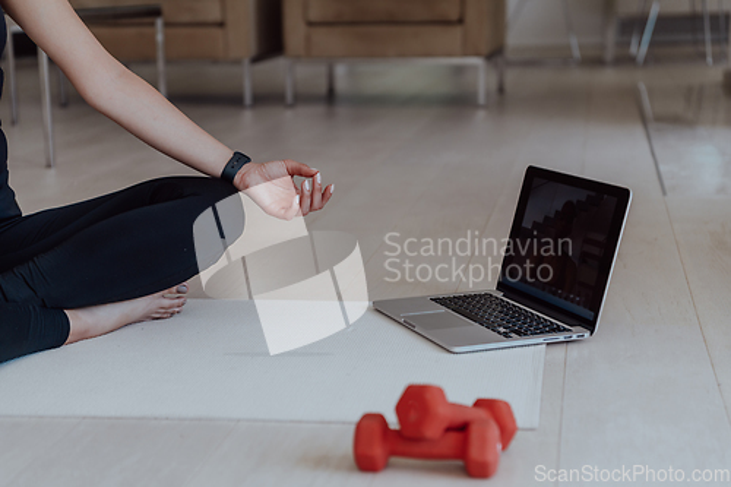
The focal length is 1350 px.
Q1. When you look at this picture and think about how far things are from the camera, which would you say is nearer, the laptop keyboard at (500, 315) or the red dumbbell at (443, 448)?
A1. the red dumbbell

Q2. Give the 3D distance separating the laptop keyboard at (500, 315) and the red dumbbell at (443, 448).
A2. 0.41 metres

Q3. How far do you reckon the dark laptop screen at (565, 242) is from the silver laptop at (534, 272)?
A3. 0.07 metres

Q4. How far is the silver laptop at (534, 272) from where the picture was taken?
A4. 1.79 metres

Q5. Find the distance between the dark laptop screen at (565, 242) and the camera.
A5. 1.74 metres

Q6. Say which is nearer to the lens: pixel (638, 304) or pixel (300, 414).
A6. pixel (300, 414)

